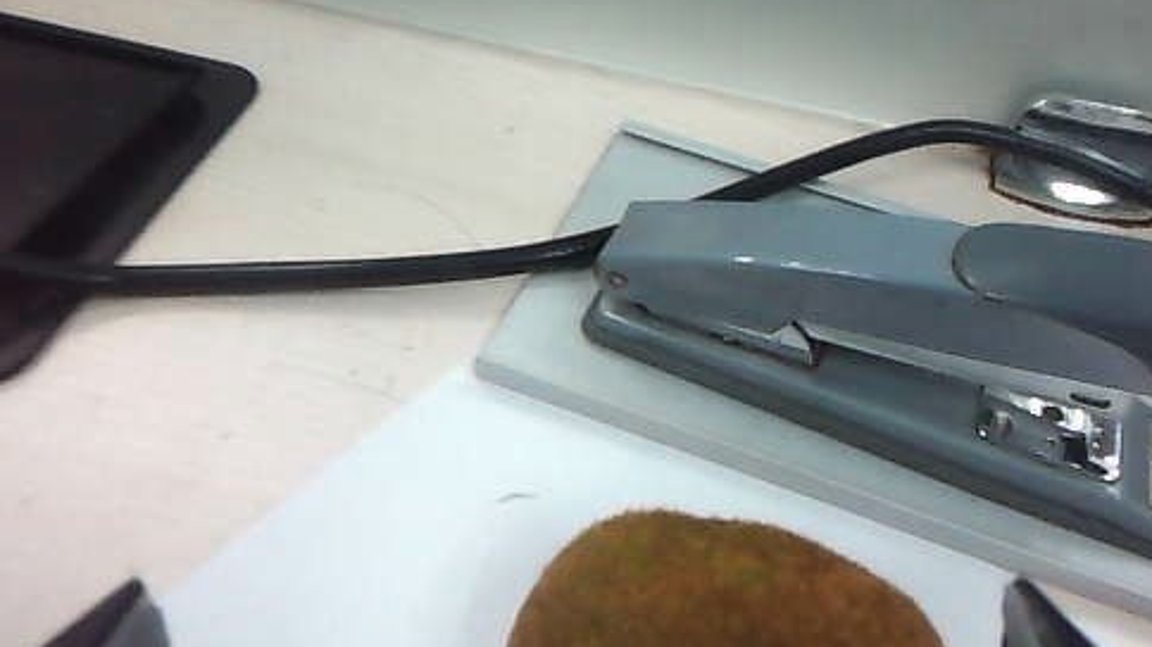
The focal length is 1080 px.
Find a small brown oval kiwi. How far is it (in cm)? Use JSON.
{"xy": [727, 641], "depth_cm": 14.5}
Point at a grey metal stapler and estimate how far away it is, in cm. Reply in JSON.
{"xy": [905, 334], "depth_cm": 21.3}
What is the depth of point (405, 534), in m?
0.208
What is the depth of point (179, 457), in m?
0.216
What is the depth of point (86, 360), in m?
0.230
